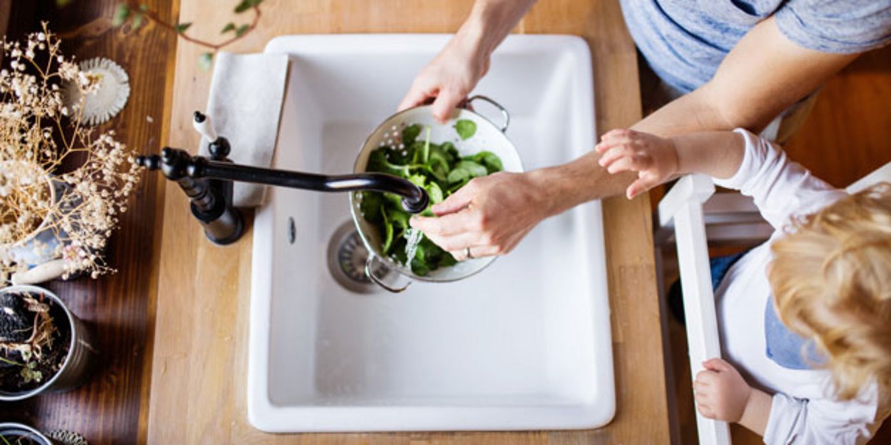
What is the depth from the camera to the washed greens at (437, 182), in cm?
96.2
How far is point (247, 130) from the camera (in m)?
0.92
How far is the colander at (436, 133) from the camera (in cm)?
95.5
